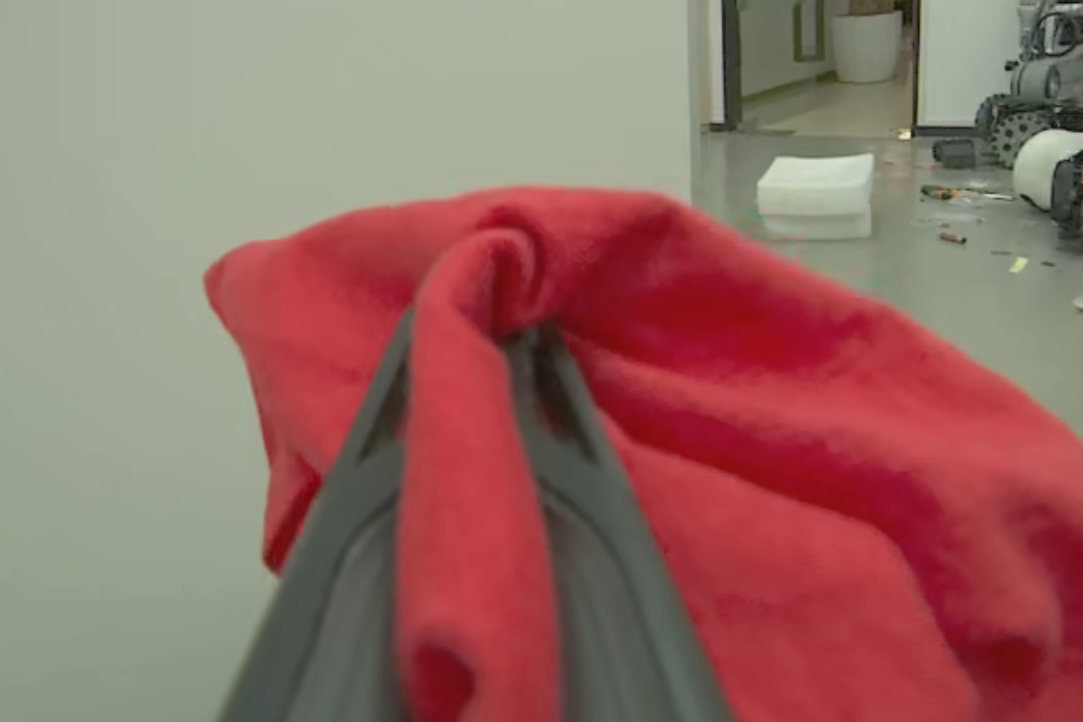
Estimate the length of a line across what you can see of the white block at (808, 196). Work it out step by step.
Real size ≈ 30.9 cm
Opposite edges: (757, 196), (869, 196)
Size in the image = 869 − 757 = 112 px
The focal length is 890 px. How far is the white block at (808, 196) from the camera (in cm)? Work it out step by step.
Depth = focal length × real size / size in the image = 890 × 30.9 / 112 = 245.5 cm
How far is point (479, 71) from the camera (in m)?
0.784
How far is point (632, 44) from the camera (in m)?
0.942
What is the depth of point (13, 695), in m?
0.551
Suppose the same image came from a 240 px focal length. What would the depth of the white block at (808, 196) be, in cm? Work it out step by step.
Depth = focal length × real size / size in the image = 240 × 30.9 / 112 = 66.2 cm
